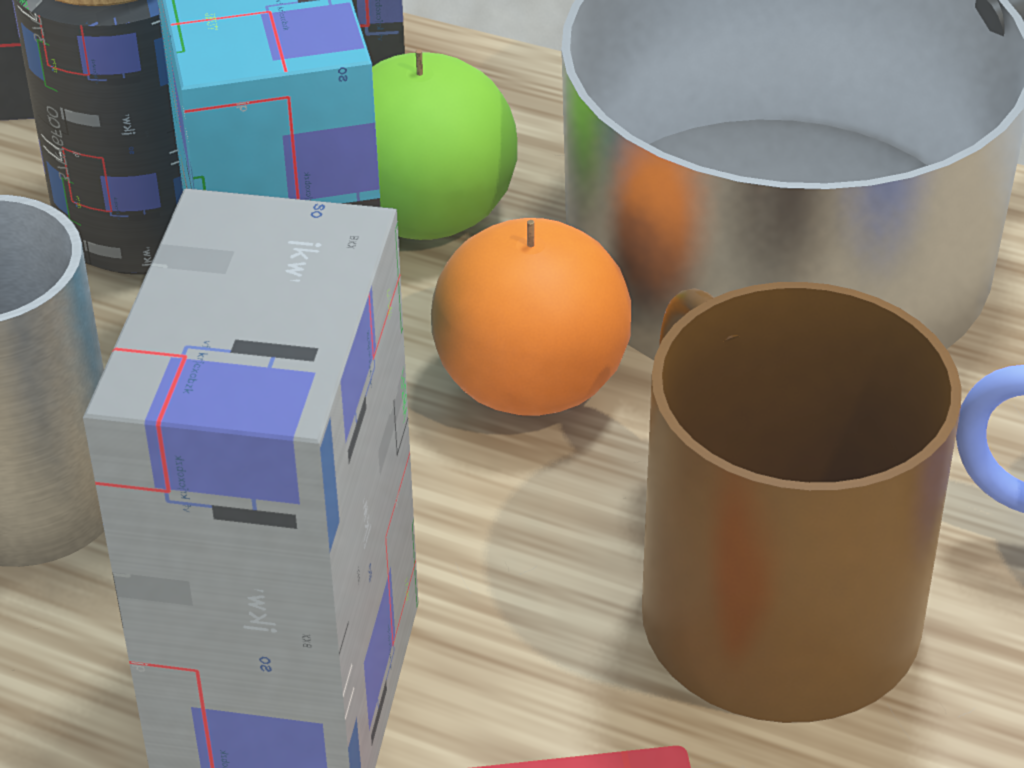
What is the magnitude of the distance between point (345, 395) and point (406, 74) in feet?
0.945

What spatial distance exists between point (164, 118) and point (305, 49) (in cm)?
14.3

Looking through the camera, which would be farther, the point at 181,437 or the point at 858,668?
the point at 858,668

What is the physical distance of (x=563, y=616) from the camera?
0.747 metres

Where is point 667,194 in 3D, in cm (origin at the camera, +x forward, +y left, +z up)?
(78.2, -5.3, 6.5)

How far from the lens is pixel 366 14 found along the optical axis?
3.056ft

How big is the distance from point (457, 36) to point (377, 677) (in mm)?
391

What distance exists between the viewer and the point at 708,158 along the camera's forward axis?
3.026 feet

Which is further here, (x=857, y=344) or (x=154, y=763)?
(x=857, y=344)

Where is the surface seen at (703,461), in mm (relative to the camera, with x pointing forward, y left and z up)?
(654, -55, -22)

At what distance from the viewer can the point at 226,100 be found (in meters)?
0.691

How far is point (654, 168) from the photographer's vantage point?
778 millimetres

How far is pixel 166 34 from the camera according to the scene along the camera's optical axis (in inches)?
29.08

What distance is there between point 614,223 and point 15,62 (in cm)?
27.8

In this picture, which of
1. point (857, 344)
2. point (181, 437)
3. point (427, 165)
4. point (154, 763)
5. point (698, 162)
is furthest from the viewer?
point (698, 162)

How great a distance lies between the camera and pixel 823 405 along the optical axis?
2.426 ft

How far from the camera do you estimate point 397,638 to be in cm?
71.7
